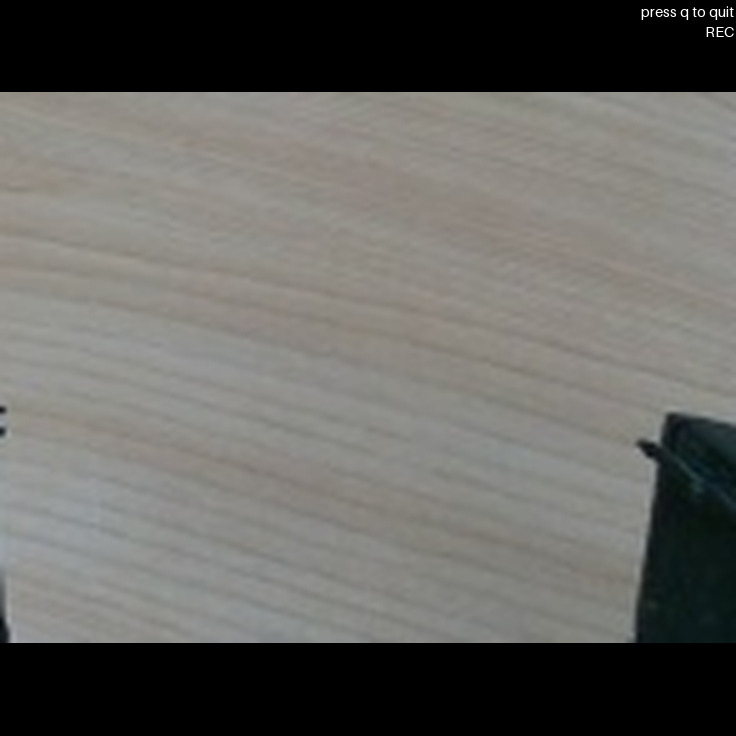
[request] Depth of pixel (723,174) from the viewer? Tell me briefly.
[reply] 26.3 cm, roughly.
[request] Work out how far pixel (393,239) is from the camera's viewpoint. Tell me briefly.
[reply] Maybe 24.0 cm.
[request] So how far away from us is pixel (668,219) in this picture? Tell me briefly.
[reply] 25.1 cm from the camera.
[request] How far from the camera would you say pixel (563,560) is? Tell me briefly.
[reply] Somewhere near 19.3 cm.
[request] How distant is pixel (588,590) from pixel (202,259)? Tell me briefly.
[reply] Somewhere around 10.3 cm.
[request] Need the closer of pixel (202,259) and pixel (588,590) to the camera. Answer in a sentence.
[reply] Pixel (588,590) is closest.
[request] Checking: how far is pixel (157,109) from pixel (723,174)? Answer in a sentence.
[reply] The distance is about 13.3 cm.
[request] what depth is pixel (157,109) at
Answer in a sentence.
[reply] It's 26.2 cm away.
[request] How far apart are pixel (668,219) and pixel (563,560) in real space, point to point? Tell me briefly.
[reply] 9.4 cm or so.
